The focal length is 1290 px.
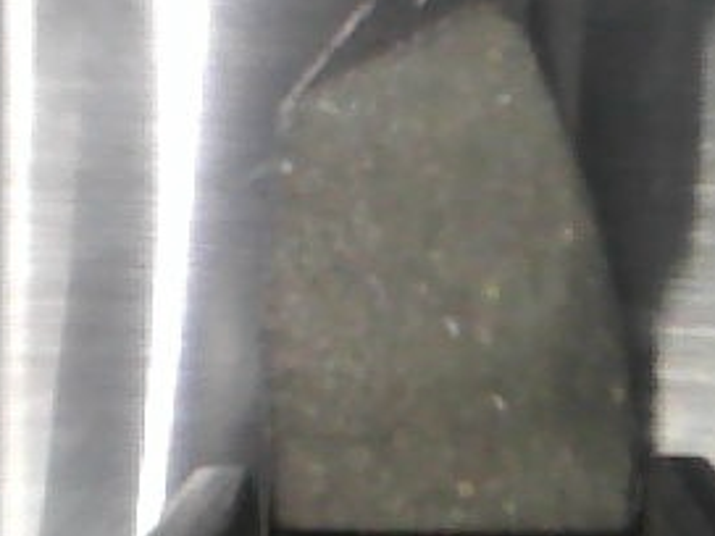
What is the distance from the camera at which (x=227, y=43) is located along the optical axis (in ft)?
0.44

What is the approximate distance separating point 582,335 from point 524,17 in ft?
0.12

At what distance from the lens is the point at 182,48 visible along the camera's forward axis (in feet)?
0.44

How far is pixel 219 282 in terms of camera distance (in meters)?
0.14

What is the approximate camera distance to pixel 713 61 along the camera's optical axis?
5.15 inches

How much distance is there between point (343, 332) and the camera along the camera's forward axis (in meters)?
0.12

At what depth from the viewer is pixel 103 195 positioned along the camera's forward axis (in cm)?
13.8

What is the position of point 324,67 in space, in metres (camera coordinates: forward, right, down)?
(0.135, -0.003, -0.021)

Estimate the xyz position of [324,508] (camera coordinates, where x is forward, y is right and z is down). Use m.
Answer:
(0.118, -0.003, 0.021)

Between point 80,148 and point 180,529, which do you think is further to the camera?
point 80,148

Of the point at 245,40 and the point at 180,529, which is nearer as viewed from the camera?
the point at 180,529

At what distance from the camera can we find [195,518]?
0.347 feet

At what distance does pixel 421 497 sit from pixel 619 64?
0.05 meters

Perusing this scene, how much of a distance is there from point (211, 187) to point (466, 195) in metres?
0.03

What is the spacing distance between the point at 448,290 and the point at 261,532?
0.03 metres

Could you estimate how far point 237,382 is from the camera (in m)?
0.14

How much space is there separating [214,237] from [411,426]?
0.108 ft

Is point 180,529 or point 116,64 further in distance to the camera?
point 116,64

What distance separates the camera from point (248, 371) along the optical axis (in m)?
0.14

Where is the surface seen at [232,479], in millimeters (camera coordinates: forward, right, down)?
(114, -11, 18)
